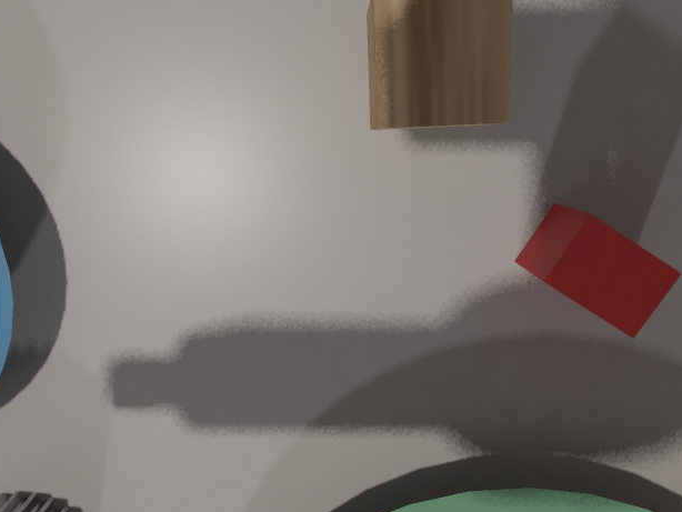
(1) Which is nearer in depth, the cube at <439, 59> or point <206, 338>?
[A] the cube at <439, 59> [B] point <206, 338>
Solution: A
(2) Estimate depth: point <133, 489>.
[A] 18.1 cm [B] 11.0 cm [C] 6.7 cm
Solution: A
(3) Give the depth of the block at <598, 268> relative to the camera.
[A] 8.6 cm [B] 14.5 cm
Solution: B
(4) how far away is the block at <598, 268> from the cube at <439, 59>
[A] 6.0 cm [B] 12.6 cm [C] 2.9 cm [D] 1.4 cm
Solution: A
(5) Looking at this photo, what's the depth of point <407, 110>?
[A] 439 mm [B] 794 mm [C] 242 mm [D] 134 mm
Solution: D
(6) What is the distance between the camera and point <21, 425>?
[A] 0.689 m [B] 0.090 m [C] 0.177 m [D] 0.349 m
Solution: C
